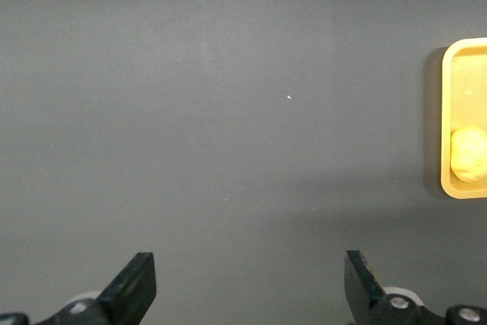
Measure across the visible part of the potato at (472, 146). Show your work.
Real span: about 9.1 cm
Opposite edges: (472, 126), (472, 181)
Span in the image = 181 - 126 = 55 px
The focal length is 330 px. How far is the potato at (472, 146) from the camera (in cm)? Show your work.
Distance from the camera = focal length * real span / span in the image = 330 * 9.1 / 55 = 54.6 cm
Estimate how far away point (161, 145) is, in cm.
58.1
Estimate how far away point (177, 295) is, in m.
0.63
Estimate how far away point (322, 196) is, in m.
0.59
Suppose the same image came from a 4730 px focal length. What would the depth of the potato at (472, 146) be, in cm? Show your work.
Distance from the camera = focal length * real span / span in the image = 4730 * 9.1 / 55 = 782.6 cm
